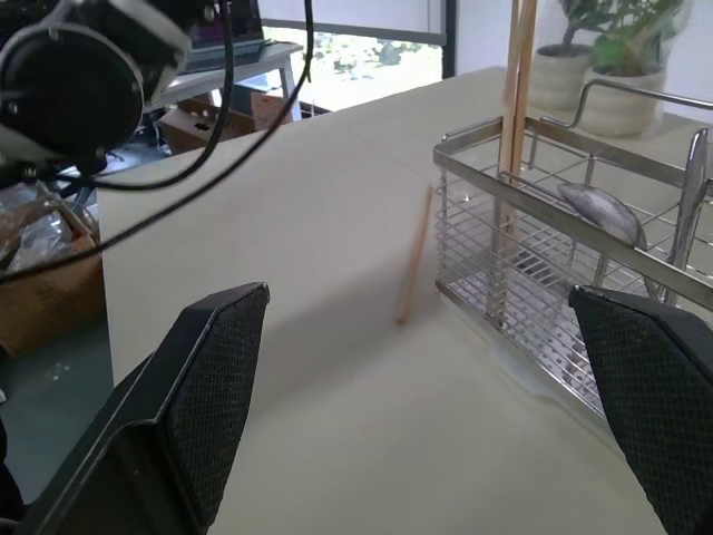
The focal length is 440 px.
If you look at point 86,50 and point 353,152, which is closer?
point 86,50

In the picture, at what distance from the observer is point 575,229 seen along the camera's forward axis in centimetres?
22.7

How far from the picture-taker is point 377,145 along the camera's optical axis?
2.138 ft

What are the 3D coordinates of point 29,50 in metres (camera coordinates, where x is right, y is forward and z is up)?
(-0.152, 0.205, 0.101)

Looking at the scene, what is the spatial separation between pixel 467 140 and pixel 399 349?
0.163 metres

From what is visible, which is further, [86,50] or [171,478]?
[86,50]

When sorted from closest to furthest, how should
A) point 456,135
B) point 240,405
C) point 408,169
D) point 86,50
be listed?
point 240,405 < point 86,50 < point 456,135 < point 408,169

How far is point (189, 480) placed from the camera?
0.205ft

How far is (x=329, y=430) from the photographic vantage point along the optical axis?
294mm

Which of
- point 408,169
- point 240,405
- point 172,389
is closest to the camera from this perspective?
point 172,389

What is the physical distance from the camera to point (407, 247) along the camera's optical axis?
442mm

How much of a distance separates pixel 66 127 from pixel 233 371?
210 millimetres

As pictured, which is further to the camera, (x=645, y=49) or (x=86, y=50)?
(x=645, y=49)

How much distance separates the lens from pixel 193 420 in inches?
2.51

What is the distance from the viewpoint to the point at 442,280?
380mm

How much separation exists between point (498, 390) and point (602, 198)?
0.497ft

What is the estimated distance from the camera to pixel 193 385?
2.52 inches

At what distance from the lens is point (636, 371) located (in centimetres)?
7.7

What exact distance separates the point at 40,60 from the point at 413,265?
1.025 feet

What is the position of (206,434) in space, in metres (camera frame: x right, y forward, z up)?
(-0.022, 0.068, -0.026)

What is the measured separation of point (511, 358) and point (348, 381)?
0.401 ft

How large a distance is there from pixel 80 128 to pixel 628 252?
280 millimetres

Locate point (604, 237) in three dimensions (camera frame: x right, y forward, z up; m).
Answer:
(0.125, 0.214, 0.013)
